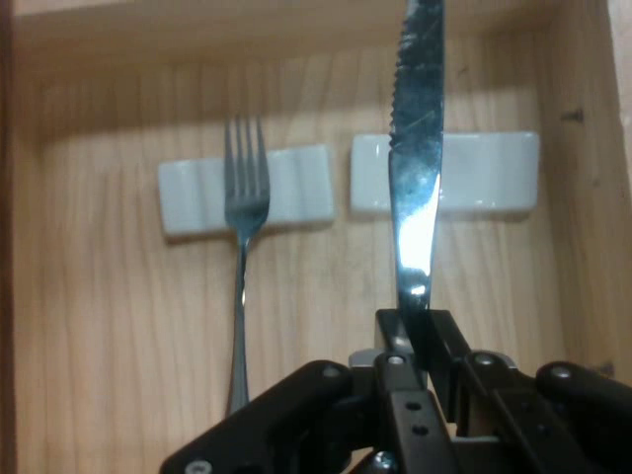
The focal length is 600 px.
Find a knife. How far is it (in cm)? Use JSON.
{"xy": [417, 168], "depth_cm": 17.5}
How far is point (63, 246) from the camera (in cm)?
39.4
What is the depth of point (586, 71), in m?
0.314
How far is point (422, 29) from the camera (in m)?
0.173
